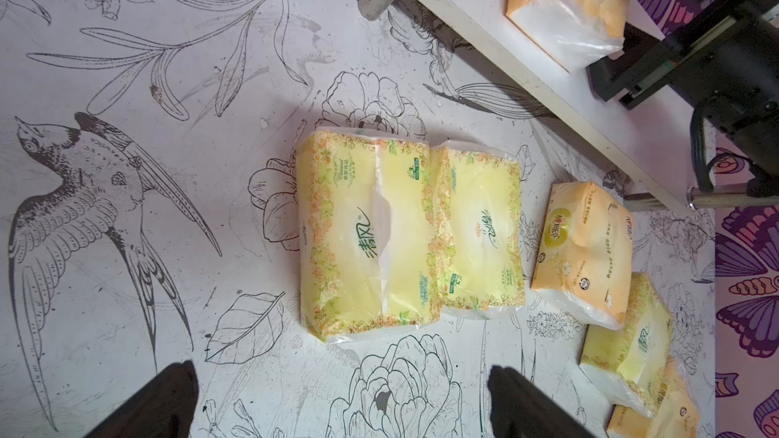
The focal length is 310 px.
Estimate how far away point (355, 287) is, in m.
0.188
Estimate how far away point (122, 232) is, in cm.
17.9
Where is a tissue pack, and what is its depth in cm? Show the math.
Position in the image: (585, 253)
Endpoints: (540, 243), (631, 261)
Size in pixels = √((631 - 540)² + (261 - 243)²) = 93 px
Physical size ≈ 9.5 cm
Distance = focal length · physical size / size in pixels = 310 · 9.5 / 93 = 31.7 cm
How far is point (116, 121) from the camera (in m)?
0.183
